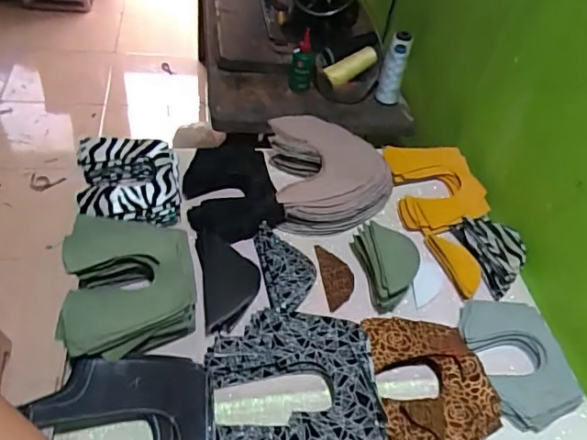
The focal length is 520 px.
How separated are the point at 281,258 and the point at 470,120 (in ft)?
1.451

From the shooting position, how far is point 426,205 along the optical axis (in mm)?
800

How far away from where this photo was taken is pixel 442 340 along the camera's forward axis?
621 mm

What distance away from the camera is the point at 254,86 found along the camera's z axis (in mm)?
1036

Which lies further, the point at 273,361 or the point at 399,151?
the point at 399,151

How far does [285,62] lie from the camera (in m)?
1.039

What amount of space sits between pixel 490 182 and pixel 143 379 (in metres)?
0.634

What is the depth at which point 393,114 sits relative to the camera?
989mm

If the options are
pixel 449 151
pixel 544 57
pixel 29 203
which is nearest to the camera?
pixel 544 57

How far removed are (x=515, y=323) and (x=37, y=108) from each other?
2.249 meters

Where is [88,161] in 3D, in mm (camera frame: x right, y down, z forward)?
(-293, -83, 739)

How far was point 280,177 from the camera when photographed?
822mm

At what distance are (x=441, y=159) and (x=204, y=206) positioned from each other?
1.292 ft

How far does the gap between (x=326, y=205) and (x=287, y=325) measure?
0.202 metres

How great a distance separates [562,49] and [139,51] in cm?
206.3

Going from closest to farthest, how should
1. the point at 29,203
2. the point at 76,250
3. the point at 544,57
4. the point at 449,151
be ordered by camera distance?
1. the point at 76,250
2. the point at 544,57
3. the point at 449,151
4. the point at 29,203

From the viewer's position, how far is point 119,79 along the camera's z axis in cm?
243.6

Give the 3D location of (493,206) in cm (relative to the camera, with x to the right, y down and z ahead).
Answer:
(32.9, -2.2, 85.0)

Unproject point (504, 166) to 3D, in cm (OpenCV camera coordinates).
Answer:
(33.9, -8.6, 83.0)

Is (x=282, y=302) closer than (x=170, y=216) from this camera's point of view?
Yes

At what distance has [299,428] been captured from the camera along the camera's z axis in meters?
0.529

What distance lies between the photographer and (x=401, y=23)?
103.7cm

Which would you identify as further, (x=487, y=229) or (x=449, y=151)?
(x=449, y=151)
